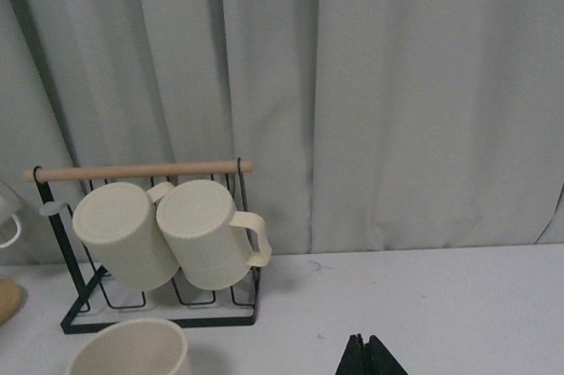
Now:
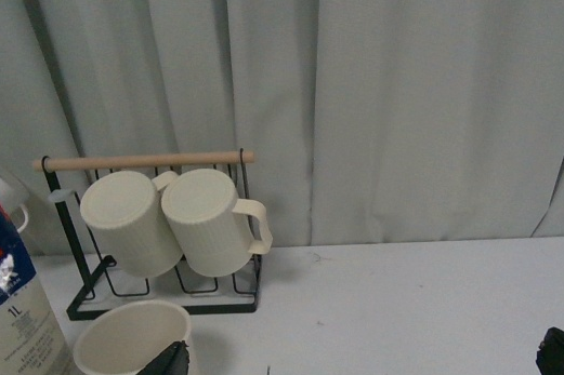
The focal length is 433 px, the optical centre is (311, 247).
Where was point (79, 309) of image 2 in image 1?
[74, 322]
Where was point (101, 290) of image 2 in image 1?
[96, 302]
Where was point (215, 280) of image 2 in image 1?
[213, 292]
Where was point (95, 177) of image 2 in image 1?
[90, 188]
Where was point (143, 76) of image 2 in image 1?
[137, 83]
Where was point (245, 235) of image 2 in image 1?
[243, 247]
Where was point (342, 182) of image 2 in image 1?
[343, 189]
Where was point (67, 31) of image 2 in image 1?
[58, 38]
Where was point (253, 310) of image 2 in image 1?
[252, 323]
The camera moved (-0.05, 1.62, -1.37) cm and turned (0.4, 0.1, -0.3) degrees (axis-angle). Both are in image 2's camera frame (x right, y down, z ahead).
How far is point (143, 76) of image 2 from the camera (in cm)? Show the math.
In image 1: (137, 83)
Lens distortion: small
Corrected for the turn = (137, 83) rotated by (-0.4, -0.1, 0.3) degrees = (137, 85)
Disparity in y = 85 - 76 = 9 px, too small to triangulate
Estimated depth ≈ 48.0 cm
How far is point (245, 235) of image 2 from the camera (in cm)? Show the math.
In image 1: (243, 247)
Lens distortion: small
Corrected for the turn = (243, 247) rotated by (-0.4, -0.1, 0.3) degrees = (242, 250)
Disparity in y = 250 - 235 = 15 px
Pixels from centre = 250 - 247 = 3 px
Depth = (focal length × move down - pixels from centre × move ahead) / disparity = (433 × 1.62 - 3 × (-1.37)) / 15 = (701.46 - (-4.11)) / 15 = 705.57 / 15 = 47.0 cm
